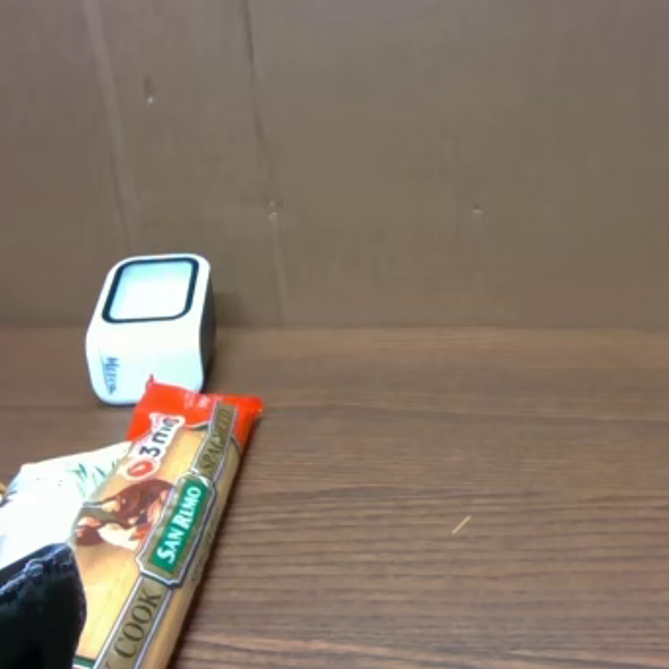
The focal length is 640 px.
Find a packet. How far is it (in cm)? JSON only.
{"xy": [146, 528], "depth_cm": 32.9}
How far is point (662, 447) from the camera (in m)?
0.442
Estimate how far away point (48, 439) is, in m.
0.479
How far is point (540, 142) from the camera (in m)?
0.557
